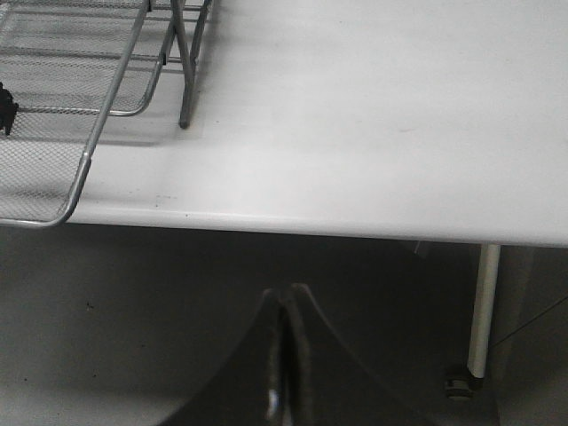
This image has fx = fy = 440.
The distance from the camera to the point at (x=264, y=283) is 45.1 in.
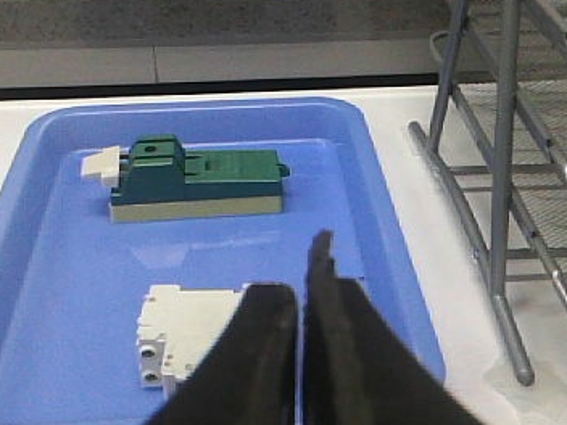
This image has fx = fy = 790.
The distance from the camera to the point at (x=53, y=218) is 22.1 in.
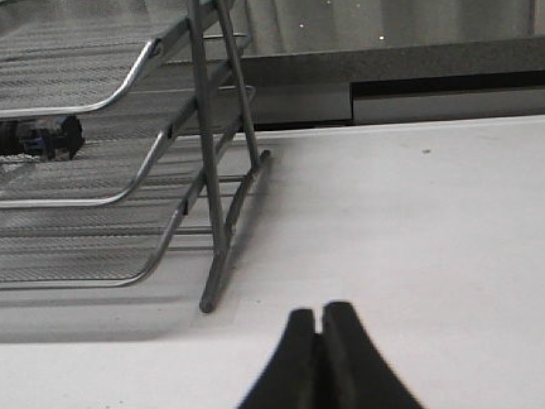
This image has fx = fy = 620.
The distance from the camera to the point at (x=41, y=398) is 15.7 in.
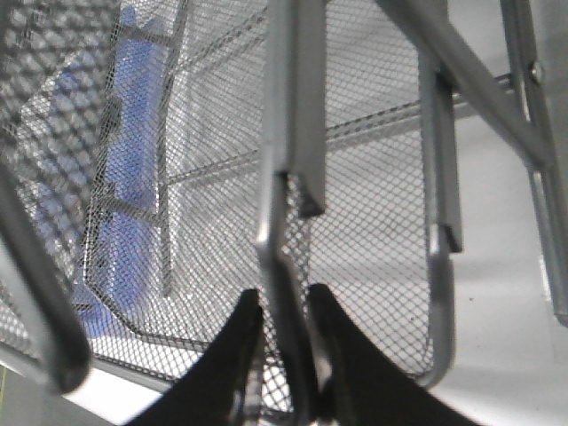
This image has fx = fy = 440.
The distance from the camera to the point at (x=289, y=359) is 3.7 in.
